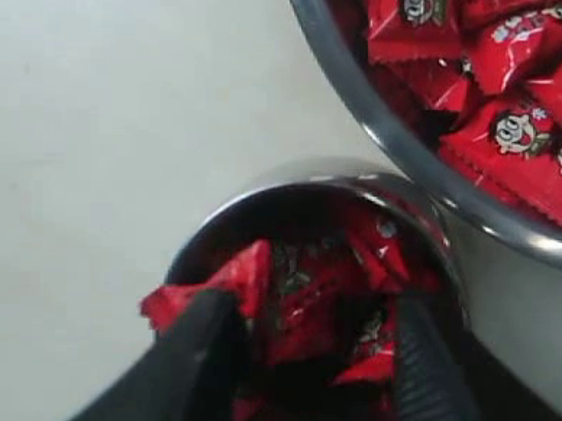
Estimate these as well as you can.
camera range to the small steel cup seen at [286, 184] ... 0.148 m.
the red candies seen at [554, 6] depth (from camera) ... 0.190 m.
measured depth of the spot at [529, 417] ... 0.080 m.
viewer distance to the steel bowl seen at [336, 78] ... 0.184 m.
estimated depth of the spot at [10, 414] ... 0.253 m.
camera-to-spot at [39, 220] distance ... 0.245 m.
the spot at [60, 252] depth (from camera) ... 0.244 m.
